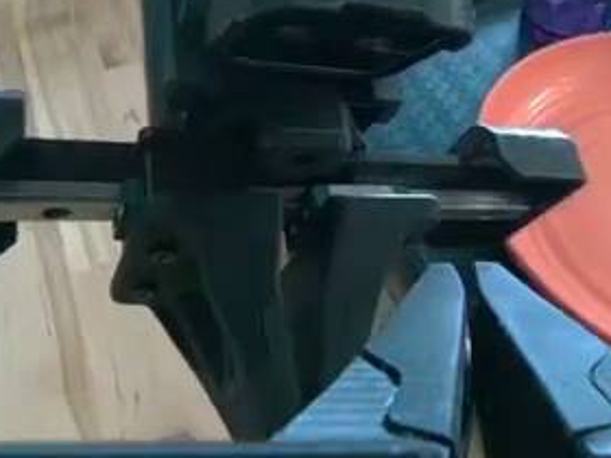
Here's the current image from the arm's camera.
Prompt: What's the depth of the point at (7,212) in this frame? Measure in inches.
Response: Approximately 6.6 inches

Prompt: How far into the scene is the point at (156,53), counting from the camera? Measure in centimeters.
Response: Approximately 17.9 centimeters

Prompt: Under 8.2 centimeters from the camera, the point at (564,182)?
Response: No

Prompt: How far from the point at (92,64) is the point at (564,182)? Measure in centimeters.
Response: Approximately 34.5 centimeters

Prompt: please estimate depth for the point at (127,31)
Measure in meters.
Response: Approximately 0.485 meters

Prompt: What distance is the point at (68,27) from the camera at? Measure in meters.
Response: Approximately 0.488 meters

